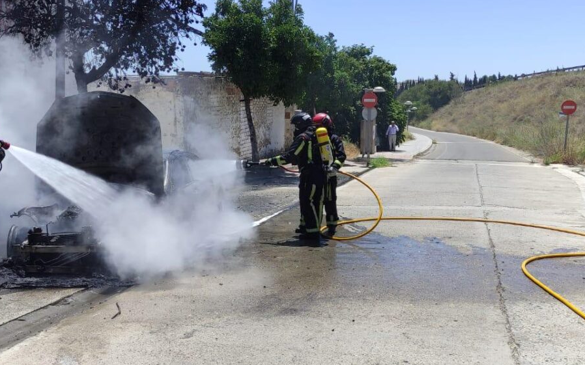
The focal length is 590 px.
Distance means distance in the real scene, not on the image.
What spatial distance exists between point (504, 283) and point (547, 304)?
2.35 ft

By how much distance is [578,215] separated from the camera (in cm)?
1063

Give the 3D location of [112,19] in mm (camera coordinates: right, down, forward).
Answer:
(-3092, -2794, 10162)

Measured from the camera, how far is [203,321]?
4.88 m

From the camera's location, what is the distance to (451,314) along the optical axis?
16.6ft

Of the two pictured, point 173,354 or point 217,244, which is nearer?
point 173,354

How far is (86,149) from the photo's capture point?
26.8 ft

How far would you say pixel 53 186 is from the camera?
7.23 metres

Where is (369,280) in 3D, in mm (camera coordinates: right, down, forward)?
(819, 1037, 6216)

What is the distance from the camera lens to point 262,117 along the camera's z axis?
22.3 metres

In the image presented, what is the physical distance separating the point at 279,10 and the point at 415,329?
13614 mm

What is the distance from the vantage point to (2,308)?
524 cm

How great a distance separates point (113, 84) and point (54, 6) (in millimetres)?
3537

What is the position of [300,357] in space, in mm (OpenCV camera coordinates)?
(58, 1238, 4128)

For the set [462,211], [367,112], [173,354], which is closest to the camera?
[173,354]

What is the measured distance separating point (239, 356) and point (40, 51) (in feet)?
28.8

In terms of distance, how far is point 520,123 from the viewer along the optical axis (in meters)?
59.3

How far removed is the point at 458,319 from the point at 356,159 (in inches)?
800

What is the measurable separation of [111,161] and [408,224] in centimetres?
472

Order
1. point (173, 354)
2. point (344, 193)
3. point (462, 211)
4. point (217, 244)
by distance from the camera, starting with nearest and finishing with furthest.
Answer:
point (173, 354)
point (217, 244)
point (462, 211)
point (344, 193)

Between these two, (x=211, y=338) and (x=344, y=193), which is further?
(x=344, y=193)

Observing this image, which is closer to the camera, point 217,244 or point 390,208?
point 217,244

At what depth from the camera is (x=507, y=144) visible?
42.8 metres
